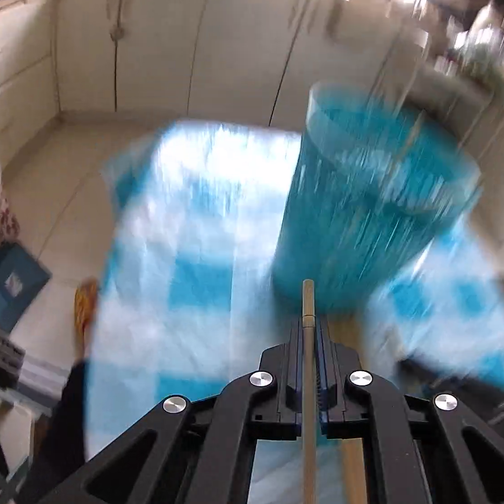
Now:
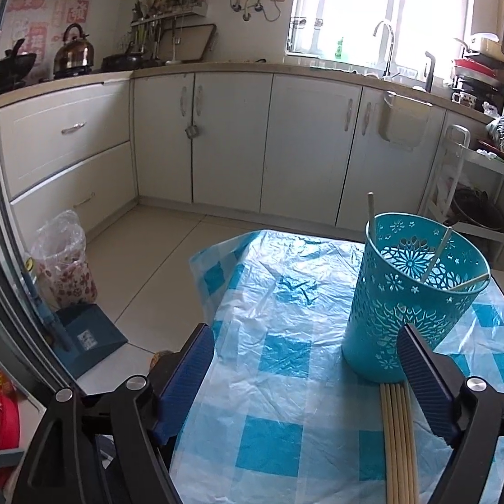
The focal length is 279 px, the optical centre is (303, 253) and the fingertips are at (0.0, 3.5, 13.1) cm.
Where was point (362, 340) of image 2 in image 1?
[297, 261]
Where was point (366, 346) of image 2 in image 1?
[302, 267]
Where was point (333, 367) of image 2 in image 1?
[261, 296]
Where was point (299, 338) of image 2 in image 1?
[219, 262]
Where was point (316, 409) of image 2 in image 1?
[241, 352]
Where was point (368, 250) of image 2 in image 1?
[306, 143]
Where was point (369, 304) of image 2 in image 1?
[307, 214]
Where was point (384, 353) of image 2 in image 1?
[325, 276]
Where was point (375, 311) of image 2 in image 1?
[315, 223]
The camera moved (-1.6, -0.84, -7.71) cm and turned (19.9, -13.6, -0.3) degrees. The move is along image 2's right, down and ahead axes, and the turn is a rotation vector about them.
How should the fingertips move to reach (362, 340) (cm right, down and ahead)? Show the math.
Same point in image 1: (297, 261)
Lens distortion: too large to triangulate
Estimated depth ≈ 26.8 cm
Right of the camera ≈ 5.9 cm
Down from the camera ≈ 8.8 cm
From the fingertips = (right, down, depth) − fingertips = (5.9, 8.8, 26.8) − (0.0, 3.5, 13.1) = (5.9, 5.3, 13.7) cm
Is that point where the fingertips would close? no
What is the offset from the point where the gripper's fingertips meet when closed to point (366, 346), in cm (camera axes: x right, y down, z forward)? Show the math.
Same point in image 1: (302, 267)
Lens distortion: too large to triangulate
Estimated depth ≈ 26.4 cm
Right of the camera ≈ 6.3 cm
Down from the camera ≈ 9.3 cm
From the fingertips = (right, down, depth) − fingertips = (6.3, 9.3, 26.4) − (0.0, 3.5, 13.1) = (6.3, 5.8, 13.3) cm
Is that point where the fingertips would close? no
